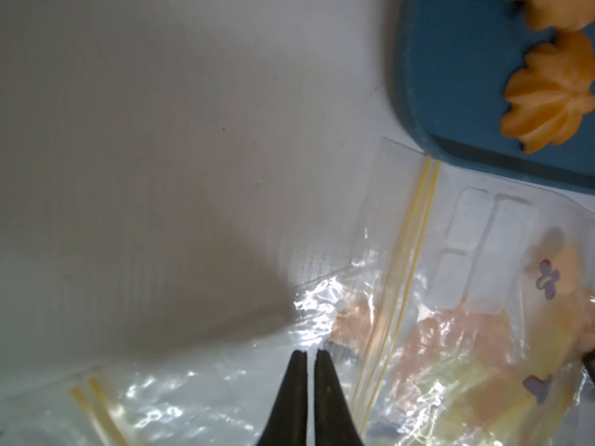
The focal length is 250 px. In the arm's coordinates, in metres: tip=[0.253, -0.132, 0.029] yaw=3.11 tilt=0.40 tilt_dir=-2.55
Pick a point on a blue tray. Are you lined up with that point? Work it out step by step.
Blue tray: at (465, 42)
Spot straight below the gripper: (300, 334)
Error right in the image: about 0.062 m
Error up in the image: about 0.111 m
Image right, in the arm's axes = (cos(yaw), sin(yaw)) = (cos(3.11), sin(3.11)) = (-1.000, 0.032)
Image up, in the arm's axes = (-sin(yaw), cos(yaw)) = (-0.032, -1.000)
Move = error right * image right + error up * image up = 0.062 * (-1.000, 0.032) + 0.111 * (-0.032, -1.000) = (-0.066, -0.109) m
Goal = tip + move = (0.253, -0.132) + (-0.066, -0.109) = (0.187, -0.241) m
Length of the move = sqrt((-0.066)^2 + (-0.109)^2) = 0.127 m
Lined up (within 0.02 m)? 0.127 >= 0.02, so no
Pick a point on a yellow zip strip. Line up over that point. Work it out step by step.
Yellow zip strip: at (435, 175)
Spot straight below the gripper: (300, 334)
Error right in the image: about 0.059 m
Error up in the image: about 0.065 m
Image right, in the arm's axes = (cos(yaw), sin(yaw)) = (cos(3.11), sin(3.11)) = (-1.000, 0.032)
Image up, in the arm's axes = (-sin(yaw), cos(yaw)) = (-0.032, -1.000)
Move = error right * image right + error up * image up = 0.059 * (-1.000, 0.032) + 0.065 * (-0.032, -1.000) = (-0.061, -0.063) m
Goal = tip + move = (0.253, -0.132) + (-0.061, -0.063) = (0.192, -0.195) m
Length of the move = sqrt((-0.061)^2 + (-0.063)^2) = 0.088 m
Lined up before the move (within 0.02 m)? 0.088 >= 0.02, so no
